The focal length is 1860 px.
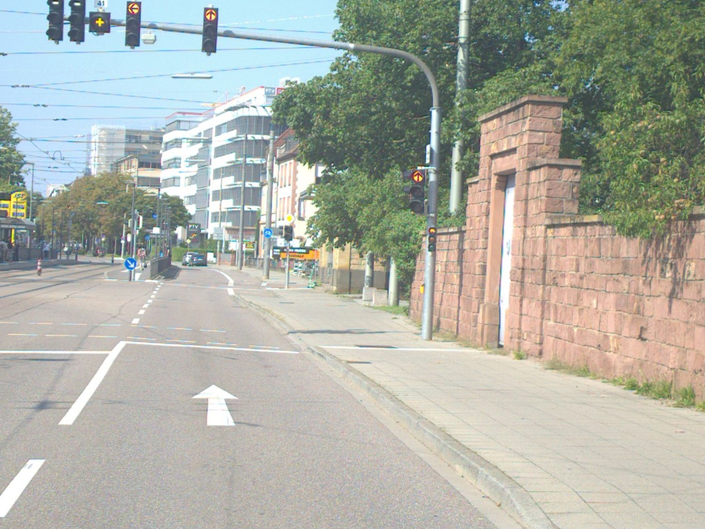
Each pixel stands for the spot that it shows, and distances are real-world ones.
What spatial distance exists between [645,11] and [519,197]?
15.1 feet

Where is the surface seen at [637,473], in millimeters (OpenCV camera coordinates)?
(1904, 1385, 12470)

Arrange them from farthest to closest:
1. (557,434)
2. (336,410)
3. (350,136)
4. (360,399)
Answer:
(350,136) → (360,399) → (336,410) → (557,434)

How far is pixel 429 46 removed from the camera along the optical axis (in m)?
42.4

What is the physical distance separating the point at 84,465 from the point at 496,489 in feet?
10.2

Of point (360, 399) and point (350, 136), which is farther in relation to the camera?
point (350, 136)

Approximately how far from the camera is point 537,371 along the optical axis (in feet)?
77.6

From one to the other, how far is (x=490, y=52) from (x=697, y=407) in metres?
28.4

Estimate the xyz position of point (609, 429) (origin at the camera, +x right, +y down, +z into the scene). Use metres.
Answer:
(2.18, 1.39, 15.88)

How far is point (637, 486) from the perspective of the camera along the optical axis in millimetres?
11762

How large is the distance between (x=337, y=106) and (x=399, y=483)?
3311 centimetres

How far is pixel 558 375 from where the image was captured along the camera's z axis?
22776 millimetres

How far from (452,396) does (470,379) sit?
260cm

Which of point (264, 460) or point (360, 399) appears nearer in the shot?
point (264, 460)

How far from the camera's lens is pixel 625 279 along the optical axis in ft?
73.0

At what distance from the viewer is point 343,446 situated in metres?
15.1

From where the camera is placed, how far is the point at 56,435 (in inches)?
610

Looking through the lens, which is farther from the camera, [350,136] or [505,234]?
[350,136]

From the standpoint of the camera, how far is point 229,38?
33.5 metres

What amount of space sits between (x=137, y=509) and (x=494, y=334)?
2071cm

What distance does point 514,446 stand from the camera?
46.5 feet

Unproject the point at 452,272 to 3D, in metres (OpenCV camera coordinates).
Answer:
(2.06, 0.16, 38.34)

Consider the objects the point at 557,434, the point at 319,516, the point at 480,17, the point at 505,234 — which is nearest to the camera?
the point at 319,516
